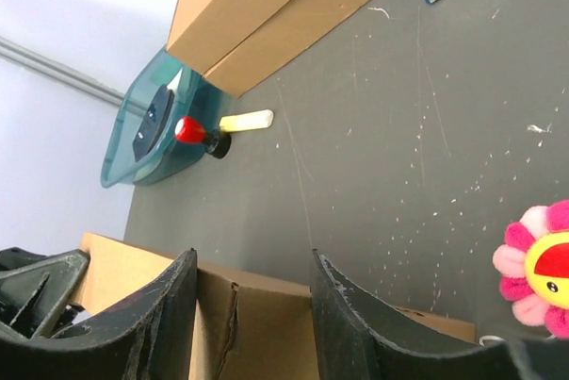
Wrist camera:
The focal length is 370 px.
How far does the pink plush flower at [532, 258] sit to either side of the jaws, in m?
right 0.15
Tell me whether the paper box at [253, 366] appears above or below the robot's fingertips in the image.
Below
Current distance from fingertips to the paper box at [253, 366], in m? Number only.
0.04
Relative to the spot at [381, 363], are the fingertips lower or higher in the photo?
Higher
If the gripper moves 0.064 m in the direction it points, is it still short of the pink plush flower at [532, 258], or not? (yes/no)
No
